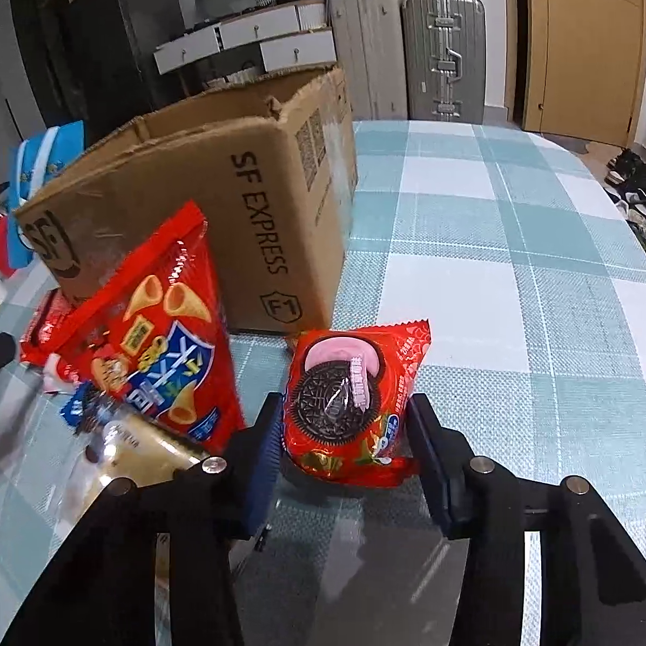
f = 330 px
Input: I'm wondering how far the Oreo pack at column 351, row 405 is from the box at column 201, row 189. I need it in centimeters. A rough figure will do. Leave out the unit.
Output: 10
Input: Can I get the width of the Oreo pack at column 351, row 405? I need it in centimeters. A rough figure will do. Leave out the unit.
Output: 4
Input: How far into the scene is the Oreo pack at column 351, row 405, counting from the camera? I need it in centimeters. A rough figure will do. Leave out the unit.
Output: 11
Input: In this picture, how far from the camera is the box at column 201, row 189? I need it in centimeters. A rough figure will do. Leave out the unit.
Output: 11
